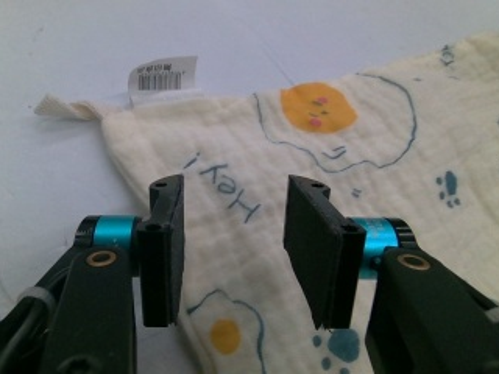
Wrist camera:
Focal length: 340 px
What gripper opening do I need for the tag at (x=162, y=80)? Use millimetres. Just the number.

32

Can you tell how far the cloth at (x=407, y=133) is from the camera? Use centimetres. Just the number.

16.4

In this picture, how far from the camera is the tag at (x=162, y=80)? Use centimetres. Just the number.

15.7

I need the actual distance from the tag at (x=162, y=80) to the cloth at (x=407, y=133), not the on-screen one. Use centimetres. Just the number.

12.1

